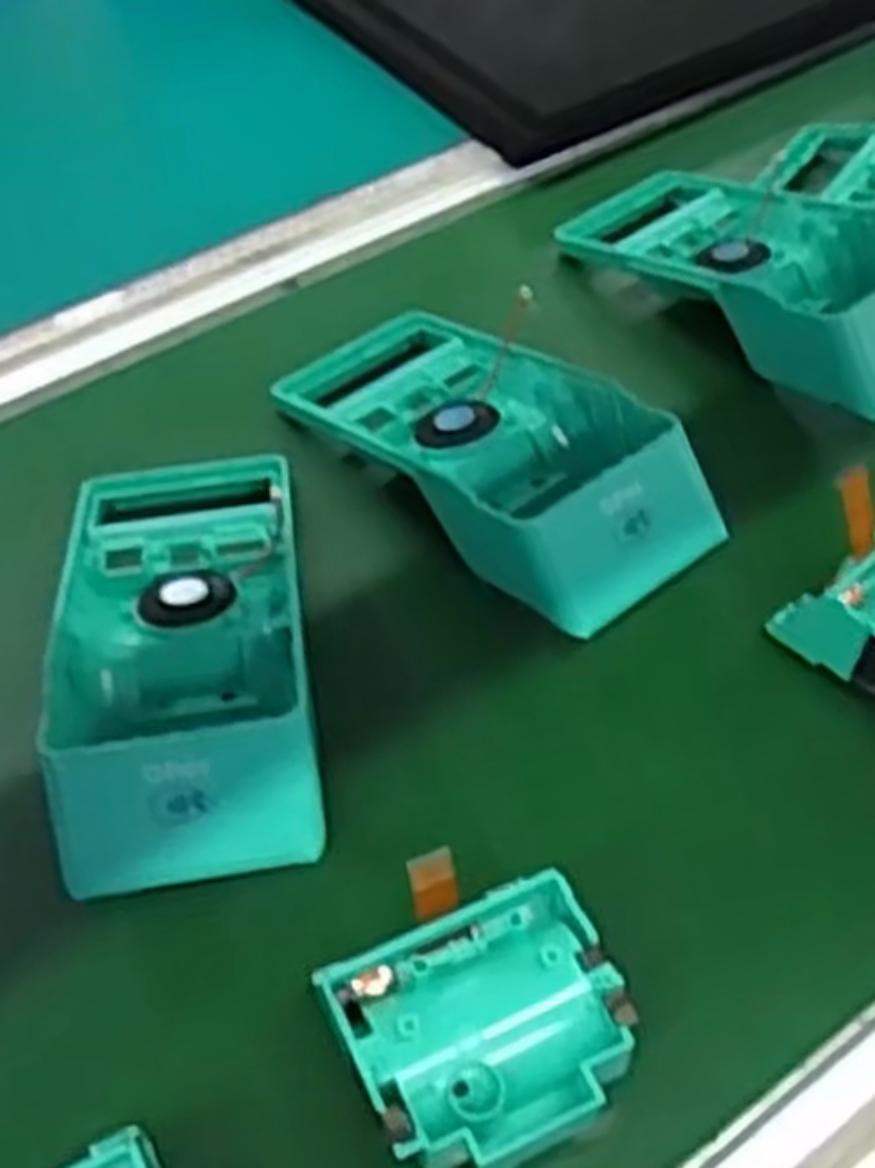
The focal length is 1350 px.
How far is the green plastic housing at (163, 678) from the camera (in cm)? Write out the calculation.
Opposite edges: (154, 467), (197, 883)
True size ≈ 14.5 cm
Size in pixels = √((197 - 154)² + (883 - 467)²) = 418 px
Depth = focal length · true size / size in pixels = 1350 · 14.5 / 418 = 46.8 cm
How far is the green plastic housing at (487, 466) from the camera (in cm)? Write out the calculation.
Opposite edges: (376, 326), (676, 578)
True size ≈ 15.2 cm
Size in pixels = √((676 - 376)² + (578 - 326)²) = 392 px
Depth = focal length · true size / size in pixels = 1350 · 15.2 / 392 = 52.3 cm
